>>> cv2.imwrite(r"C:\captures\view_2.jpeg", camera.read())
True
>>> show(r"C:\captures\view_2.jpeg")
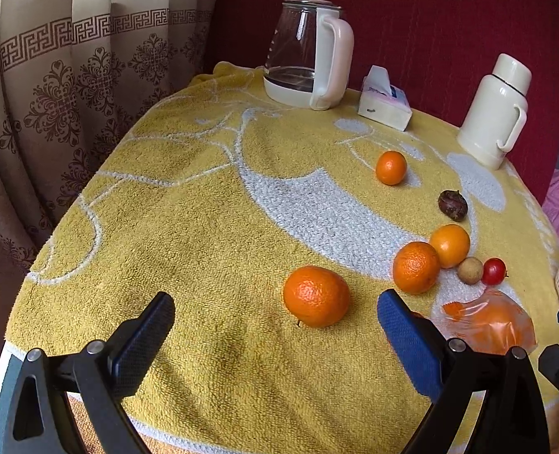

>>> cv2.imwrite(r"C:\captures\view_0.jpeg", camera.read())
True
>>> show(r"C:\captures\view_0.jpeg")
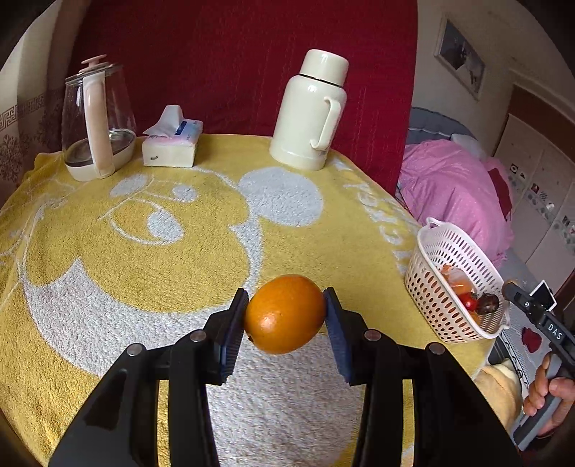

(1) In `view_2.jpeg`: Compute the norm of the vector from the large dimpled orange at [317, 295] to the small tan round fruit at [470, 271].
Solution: 154 mm
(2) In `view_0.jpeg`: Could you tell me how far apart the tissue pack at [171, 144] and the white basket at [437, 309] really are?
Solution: 427 mm
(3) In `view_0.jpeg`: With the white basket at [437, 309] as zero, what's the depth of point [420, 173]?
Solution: 982 mm
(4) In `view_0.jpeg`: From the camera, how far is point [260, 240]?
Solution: 253 mm
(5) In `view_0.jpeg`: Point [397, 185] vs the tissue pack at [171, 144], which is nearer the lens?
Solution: the tissue pack at [171, 144]
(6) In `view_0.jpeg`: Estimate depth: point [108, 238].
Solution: 192 mm
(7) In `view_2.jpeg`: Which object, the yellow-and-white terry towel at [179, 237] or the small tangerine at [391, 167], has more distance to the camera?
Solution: the small tangerine
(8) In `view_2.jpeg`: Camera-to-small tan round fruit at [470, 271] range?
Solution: 175 mm
